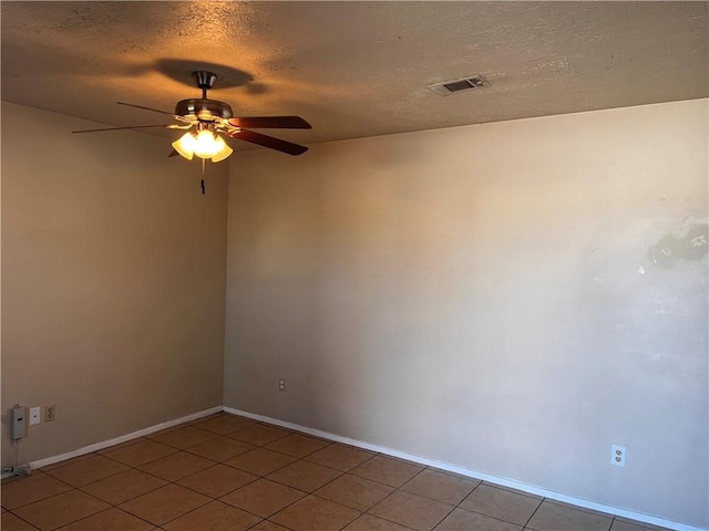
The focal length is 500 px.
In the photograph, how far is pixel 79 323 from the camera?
12.1 ft

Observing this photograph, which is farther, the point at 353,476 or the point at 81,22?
the point at 353,476

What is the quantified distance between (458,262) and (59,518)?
2910 millimetres

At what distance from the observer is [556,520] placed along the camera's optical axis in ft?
9.72

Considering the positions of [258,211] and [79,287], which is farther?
[258,211]

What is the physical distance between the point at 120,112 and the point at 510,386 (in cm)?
323

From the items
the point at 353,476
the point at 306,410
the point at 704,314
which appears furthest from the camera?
the point at 306,410

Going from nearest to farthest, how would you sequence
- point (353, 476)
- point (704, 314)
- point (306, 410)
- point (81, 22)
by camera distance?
1. point (81, 22)
2. point (704, 314)
3. point (353, 476)
4. point (306, 410)

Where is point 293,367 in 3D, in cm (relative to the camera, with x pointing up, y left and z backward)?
(-90, 54, -440)

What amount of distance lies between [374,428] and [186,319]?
1.91m

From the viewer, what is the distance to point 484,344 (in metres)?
3.48

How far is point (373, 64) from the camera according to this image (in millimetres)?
2418

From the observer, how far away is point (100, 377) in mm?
3832

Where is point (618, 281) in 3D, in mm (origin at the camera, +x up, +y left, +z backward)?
(-97, -1600, -3039)

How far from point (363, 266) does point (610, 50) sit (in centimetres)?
230

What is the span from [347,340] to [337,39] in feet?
8.25

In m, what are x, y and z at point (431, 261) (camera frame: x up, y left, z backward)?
(0.03, -0.57, -3.70)

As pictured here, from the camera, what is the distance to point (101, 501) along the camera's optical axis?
3.05 meters

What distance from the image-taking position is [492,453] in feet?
11.4

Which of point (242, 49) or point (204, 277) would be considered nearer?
point (242, 49)

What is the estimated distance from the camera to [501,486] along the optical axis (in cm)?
340

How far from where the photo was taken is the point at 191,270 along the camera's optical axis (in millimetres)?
4488

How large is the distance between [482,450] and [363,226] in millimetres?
1877
